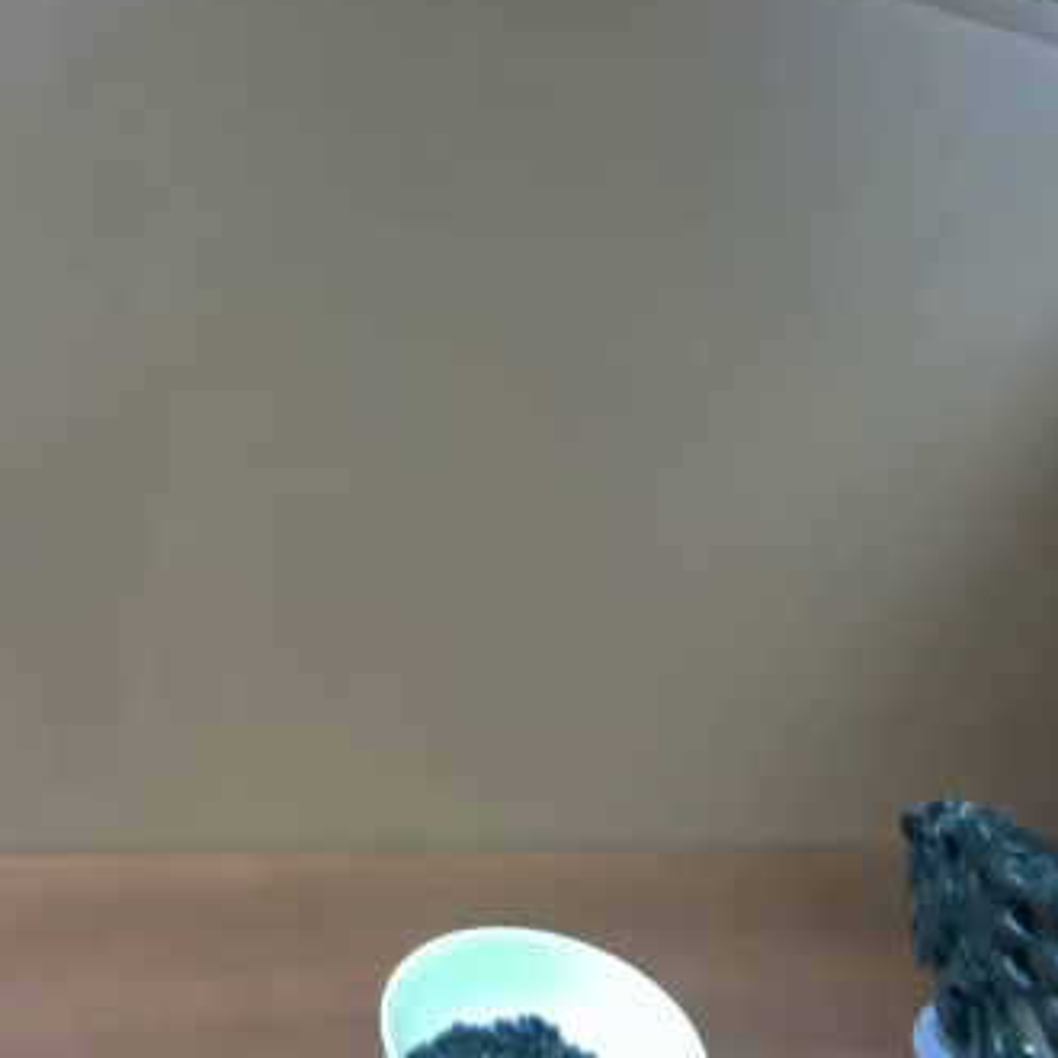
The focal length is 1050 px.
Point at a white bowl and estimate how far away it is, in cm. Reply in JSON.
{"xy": [498, 973], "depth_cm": 59.3}
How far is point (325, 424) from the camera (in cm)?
75.4
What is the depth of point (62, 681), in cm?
75.0
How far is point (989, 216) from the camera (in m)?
0.859
